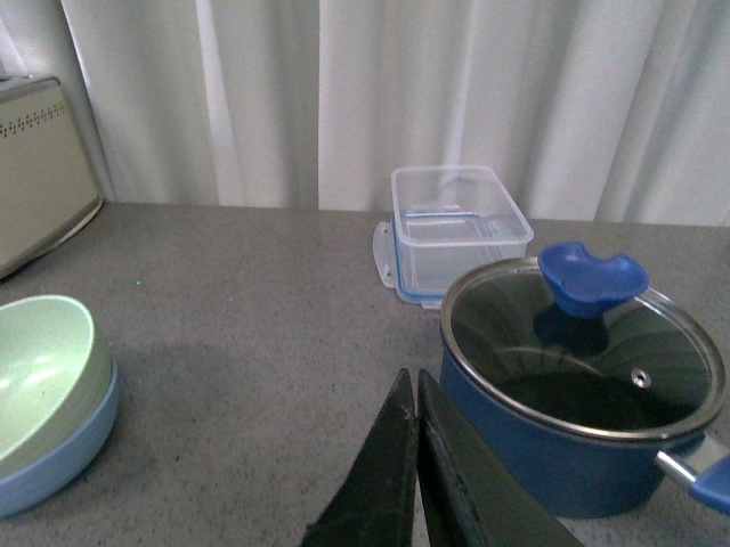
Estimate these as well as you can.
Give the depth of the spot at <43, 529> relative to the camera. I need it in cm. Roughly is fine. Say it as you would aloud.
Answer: twenty-seven centimetres
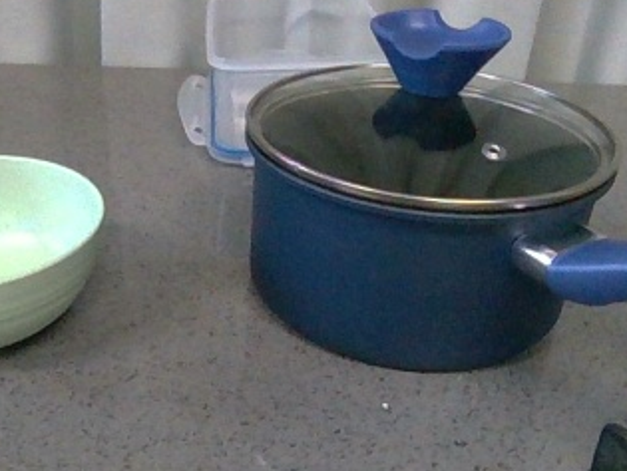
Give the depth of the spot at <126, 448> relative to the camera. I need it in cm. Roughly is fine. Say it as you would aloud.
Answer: thirty centimetres
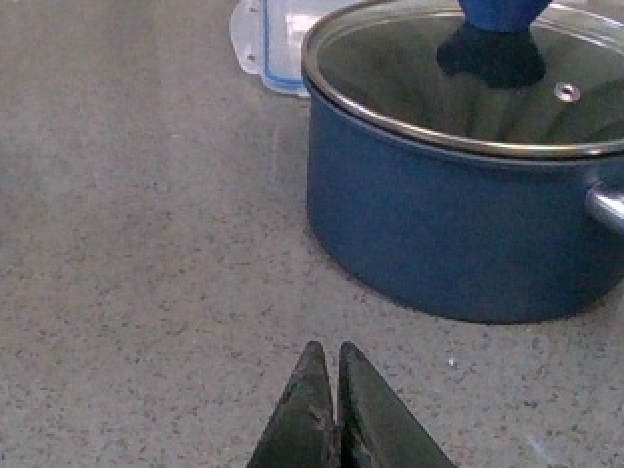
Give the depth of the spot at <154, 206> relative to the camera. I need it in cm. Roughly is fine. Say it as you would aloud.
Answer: forty-one centimetres
